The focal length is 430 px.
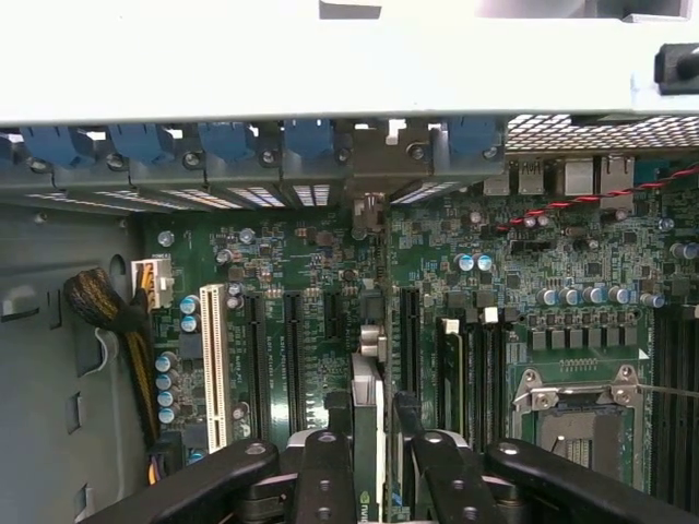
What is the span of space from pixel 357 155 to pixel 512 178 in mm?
127

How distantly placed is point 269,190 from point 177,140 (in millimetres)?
35

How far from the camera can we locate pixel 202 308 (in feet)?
0.697

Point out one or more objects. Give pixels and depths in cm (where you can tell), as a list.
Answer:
- bare processor socket (579,420): 23.8 cm
- gpu (368,420)
- green motherboard (546,262): 23.3 cm

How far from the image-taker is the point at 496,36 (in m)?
0.076

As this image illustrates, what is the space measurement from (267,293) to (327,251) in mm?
38

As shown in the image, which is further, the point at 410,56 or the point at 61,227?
the point at 61,227

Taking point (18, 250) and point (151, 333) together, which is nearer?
point (18, 250)

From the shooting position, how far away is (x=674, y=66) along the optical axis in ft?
0.258

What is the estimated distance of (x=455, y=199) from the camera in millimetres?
227

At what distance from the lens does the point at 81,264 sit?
0.174 metres

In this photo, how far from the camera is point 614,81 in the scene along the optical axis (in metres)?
0.078

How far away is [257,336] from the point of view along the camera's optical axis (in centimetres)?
22.4

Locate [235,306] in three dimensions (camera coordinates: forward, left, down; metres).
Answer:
(0.217, 0.057, 0.020)

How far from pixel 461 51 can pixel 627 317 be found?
22.1 centimetres

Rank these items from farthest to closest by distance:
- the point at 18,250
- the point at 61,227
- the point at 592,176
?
the point at 592,176, the point at 61,227, the point at 18,250

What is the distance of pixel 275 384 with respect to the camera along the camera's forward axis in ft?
0.749

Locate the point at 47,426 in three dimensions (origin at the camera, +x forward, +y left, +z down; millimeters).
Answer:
(151, 107, 57)
